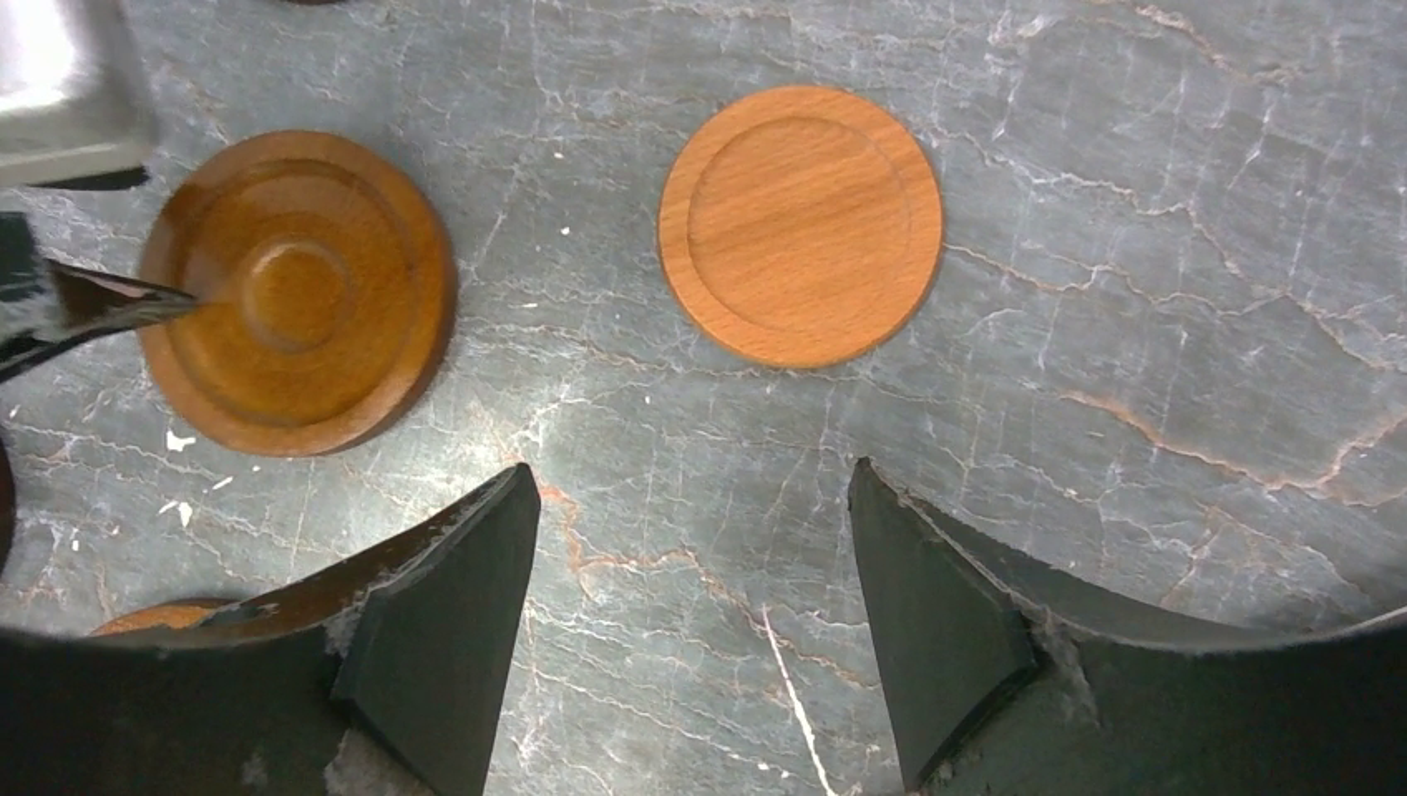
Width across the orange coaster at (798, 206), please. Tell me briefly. 0.088 m wide.
